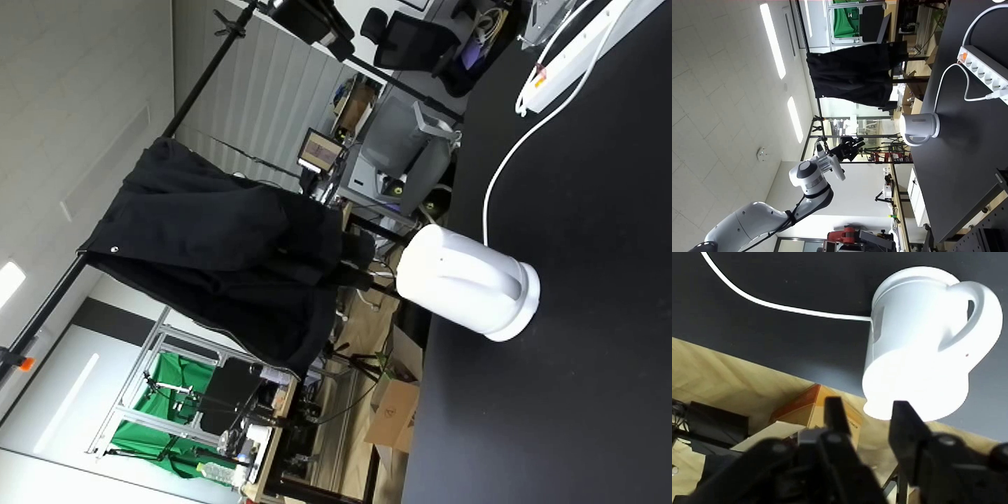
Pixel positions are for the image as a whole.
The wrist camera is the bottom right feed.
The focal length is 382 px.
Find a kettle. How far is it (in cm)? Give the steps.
Position in the image: (919, 343)
Edges: (868, 338), (988, 353)
Apparent span = sqrt((988 - 868)^2 + (353 - 338)^2) = 121 px
Actual span: about 14.5 cm
Distance = focal length * actual span / apparent span = 382 * 14.5 / 121 = 45.8 cm
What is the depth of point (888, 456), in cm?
223.1
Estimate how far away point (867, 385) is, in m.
0.48
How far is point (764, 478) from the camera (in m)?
0.11
